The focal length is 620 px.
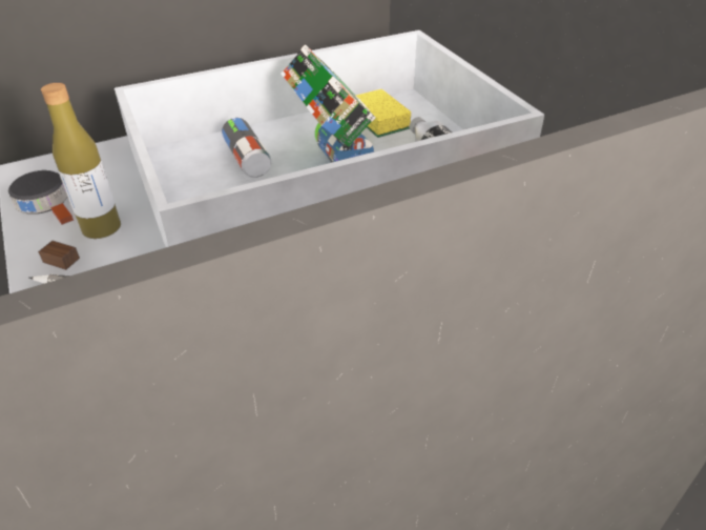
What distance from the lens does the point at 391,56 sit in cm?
123.6

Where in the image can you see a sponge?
(386,113)

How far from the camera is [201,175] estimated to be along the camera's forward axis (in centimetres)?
106.2

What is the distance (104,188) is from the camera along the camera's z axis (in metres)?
0.900

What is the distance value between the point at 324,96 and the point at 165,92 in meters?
0.314

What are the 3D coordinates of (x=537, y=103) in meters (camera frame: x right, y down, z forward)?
(0.815, -0.713, 2.739)

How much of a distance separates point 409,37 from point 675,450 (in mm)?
865

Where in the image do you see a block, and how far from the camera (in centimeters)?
(62, 213), 96.7 centimeters

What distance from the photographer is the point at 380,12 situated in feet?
4.670

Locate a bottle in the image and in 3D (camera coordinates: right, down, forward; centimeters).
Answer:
[80, 167], at (-38.2, -13.6, 85.5)

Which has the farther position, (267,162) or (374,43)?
(374,43)

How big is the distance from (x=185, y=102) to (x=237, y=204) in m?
0.388

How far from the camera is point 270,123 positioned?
1199 mm

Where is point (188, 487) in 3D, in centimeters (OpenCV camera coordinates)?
(-10.7, 14.5, 40.0)

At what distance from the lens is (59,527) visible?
364mm

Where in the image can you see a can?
[37, 191]

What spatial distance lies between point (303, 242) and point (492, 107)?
0.834 meters

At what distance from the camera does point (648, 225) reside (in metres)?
0.469

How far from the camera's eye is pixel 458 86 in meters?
1.144

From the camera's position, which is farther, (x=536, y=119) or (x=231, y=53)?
(x=231, y=53)

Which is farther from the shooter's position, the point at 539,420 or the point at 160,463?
the point at 539,420
